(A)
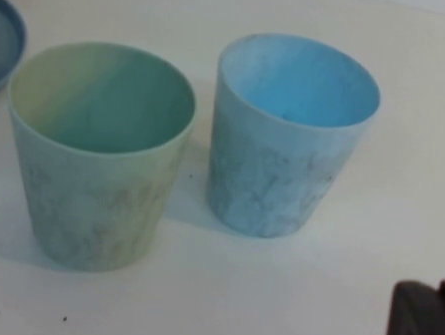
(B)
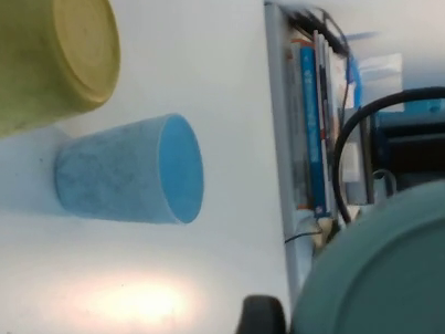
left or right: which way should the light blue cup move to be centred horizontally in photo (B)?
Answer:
right
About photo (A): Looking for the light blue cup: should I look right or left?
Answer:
right
